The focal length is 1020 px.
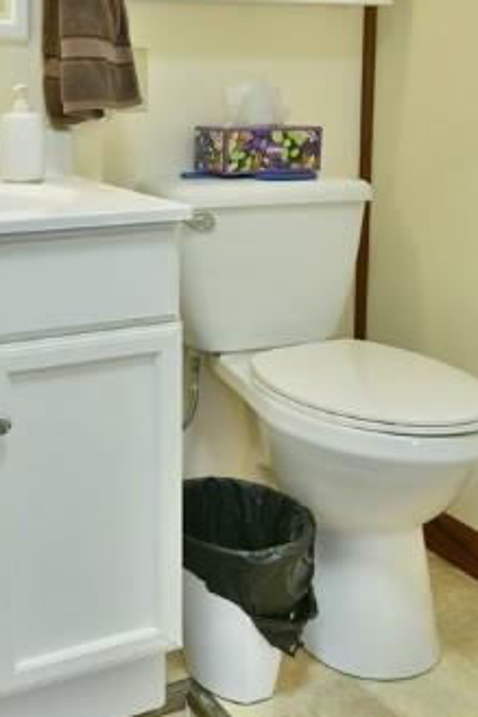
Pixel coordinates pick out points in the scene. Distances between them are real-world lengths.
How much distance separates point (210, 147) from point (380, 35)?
56 centimetres

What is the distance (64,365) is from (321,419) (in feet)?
1.50

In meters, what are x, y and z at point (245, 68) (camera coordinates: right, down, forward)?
(0.02, -0.63, 2.18)

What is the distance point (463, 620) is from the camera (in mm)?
2134

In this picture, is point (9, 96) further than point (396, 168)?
No

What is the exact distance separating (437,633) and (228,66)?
121cm

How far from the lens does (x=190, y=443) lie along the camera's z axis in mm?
2270

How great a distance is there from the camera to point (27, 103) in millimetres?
1848

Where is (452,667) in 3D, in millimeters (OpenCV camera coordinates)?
(378, 541, 1973)

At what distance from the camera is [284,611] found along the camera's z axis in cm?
180

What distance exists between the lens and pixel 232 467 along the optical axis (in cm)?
234

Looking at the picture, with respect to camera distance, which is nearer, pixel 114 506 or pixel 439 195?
pixel 114 506

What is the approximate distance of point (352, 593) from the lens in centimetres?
189

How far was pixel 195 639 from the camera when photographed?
185cm

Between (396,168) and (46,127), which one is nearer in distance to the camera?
(46,127)

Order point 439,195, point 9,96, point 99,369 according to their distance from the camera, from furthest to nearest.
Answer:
point 439,195 → point 9,96 → point 99,369

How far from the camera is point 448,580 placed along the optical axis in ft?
7.49

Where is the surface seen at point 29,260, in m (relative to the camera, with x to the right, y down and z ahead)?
(-0.30, -0.14, 1.45)

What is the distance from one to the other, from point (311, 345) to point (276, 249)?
20cm

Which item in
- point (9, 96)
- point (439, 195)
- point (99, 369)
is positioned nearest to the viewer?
point (99, 369)

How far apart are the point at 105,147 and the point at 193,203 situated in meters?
0.27

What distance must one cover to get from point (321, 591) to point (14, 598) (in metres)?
0.60

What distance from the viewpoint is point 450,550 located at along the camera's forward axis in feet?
7.69
